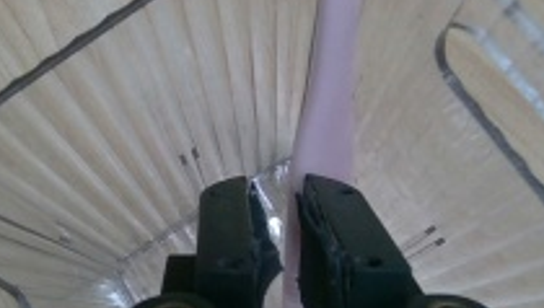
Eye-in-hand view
1. the depth at the spot at pixel [9, 58]? No need to be exact. Write numbers in words.
twenty-one centimetres
2. How much further away from here is the spot at pixel [506, 97] than the spot at pixel [143, 81]? No need to be exact. Write numbers in words.
ten centimetres
3. For my depth test, please say which of the spot at pixel [343, 304] and the spot at pixel [506, 14] is the farther object.
the spot at pixel [506, 14]
4. How far is the thin pink toothbrush handle at [332, 76] from me, looking through this camera? No need to be exact. Write numbers in words.
eight centimetres
5. Depth to the spot at pixel [29, 148], please. No need to be exact. Write numbers in words.
ten centimetres
